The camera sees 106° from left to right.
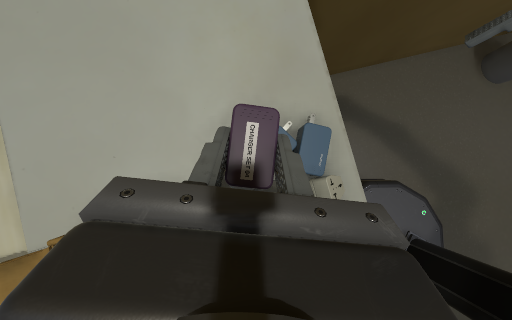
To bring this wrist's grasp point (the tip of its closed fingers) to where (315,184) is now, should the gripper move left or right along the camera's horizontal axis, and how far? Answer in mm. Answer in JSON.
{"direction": "right", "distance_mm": 79}

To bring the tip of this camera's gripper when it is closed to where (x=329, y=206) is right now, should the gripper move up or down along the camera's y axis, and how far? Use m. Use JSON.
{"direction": "down", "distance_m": 0.035}

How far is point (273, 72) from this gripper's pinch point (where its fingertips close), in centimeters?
16.5

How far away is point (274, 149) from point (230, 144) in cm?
3.3

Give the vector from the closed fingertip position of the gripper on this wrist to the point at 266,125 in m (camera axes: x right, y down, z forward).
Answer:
(0.011, -0.010, -0.018)

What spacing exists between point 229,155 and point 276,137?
38 mm

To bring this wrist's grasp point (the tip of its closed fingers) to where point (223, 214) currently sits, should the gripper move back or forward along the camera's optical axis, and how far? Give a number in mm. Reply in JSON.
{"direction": "back", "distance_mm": 97}

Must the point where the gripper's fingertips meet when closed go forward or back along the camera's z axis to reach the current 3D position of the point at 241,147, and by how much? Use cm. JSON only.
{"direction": "back", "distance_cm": 2.1}

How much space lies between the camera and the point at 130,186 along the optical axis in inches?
2.81

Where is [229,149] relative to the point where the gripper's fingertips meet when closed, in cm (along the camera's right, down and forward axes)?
(-1.7, 0.9, -2.2)

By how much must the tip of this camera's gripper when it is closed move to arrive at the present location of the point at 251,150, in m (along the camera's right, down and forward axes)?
(0.000, 0.009, -0.021)

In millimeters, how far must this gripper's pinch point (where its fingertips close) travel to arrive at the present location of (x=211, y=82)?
156

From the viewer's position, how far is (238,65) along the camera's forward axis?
0.910 feet

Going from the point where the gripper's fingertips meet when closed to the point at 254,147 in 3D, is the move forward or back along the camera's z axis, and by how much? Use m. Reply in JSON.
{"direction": "back", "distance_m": 0.020}

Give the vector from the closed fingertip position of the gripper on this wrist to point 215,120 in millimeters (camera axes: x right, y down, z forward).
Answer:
(-54, -39, 107)

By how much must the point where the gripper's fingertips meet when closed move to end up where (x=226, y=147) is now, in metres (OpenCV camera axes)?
(-0.017, 0.008, -0.031)

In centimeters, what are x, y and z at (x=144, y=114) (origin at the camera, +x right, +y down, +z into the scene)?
(-15.2, -6.2, 26.3)

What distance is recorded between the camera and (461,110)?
3.701ft

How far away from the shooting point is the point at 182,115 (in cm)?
26.7

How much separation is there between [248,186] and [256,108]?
5.9 centimetres
